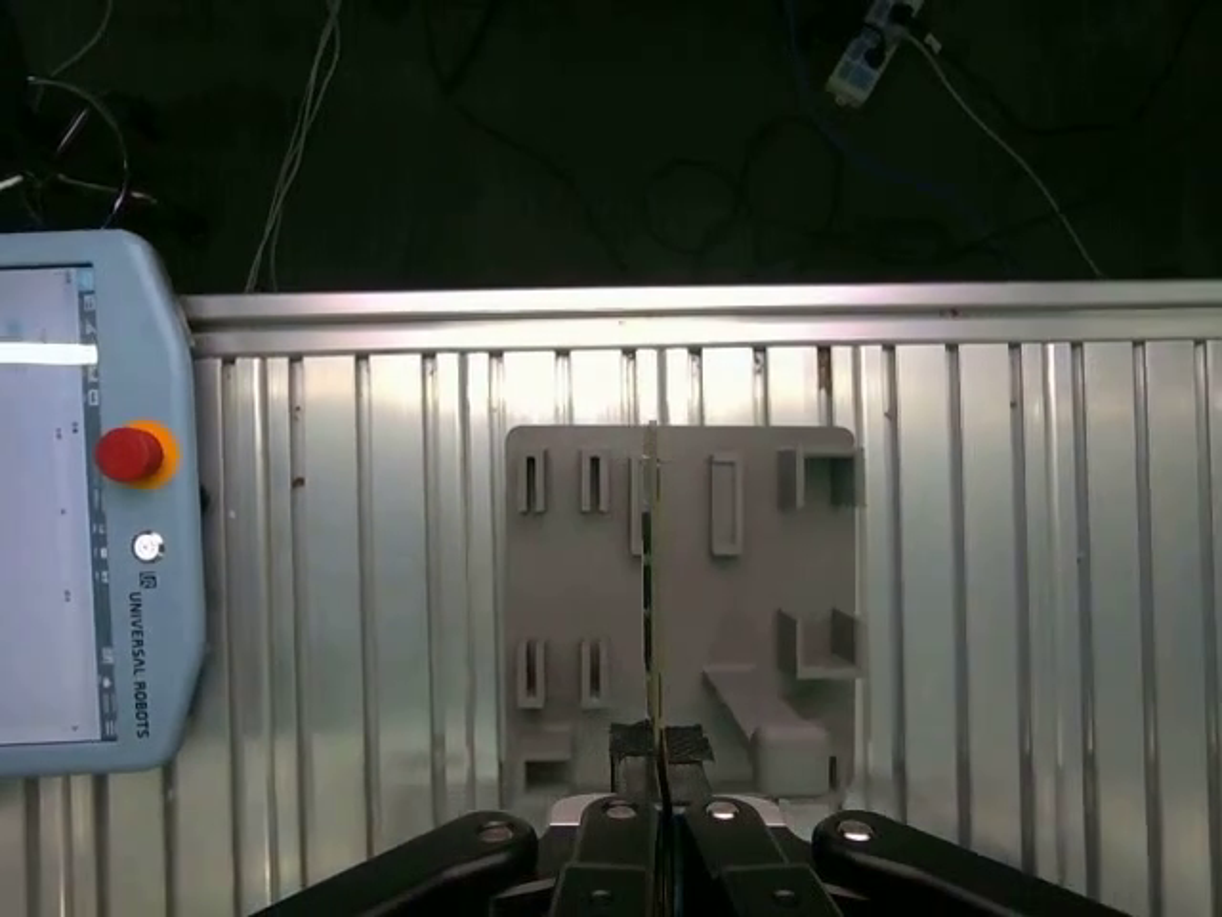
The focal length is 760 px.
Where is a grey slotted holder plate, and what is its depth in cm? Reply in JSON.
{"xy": [745, 575], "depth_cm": 44.8}
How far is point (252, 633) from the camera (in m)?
0.446
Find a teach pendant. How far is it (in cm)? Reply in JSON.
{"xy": [77, 497], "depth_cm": 40.6}
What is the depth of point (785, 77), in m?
1.305
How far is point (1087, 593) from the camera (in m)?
0.462
